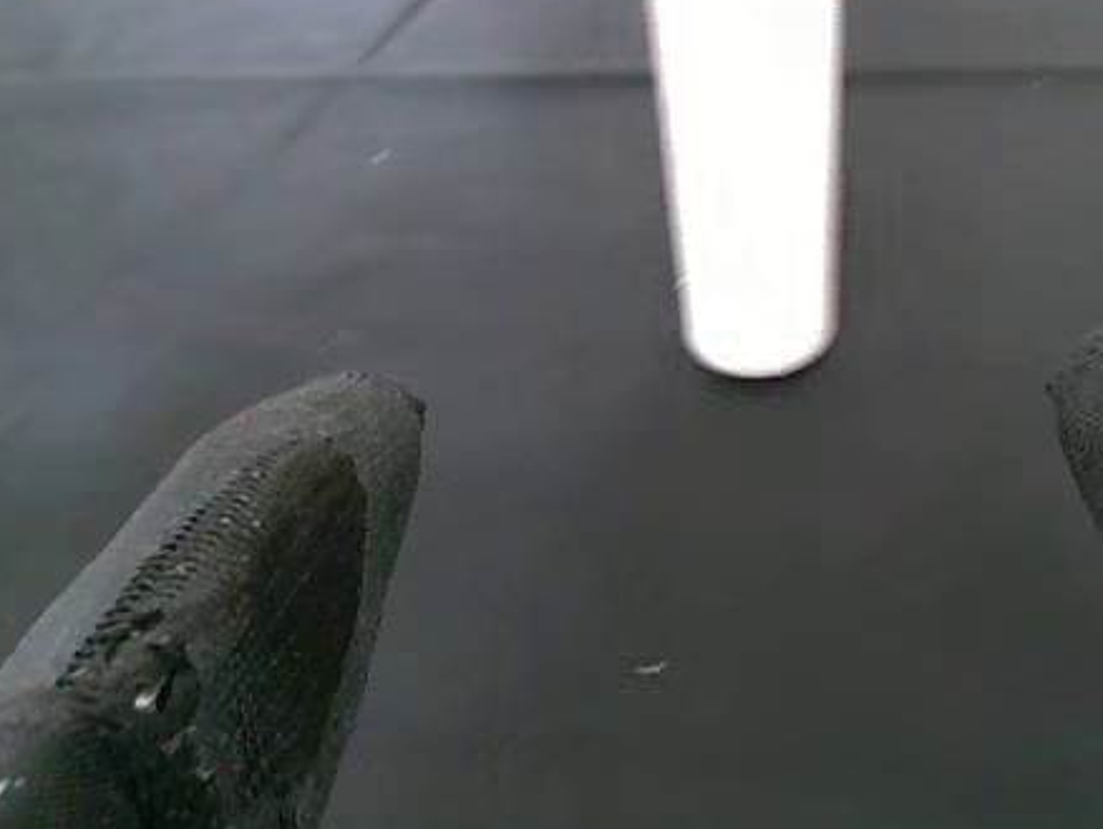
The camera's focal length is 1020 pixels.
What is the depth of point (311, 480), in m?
0.076
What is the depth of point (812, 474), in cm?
22.8
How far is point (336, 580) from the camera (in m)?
0.078
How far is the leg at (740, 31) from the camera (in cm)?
21.6
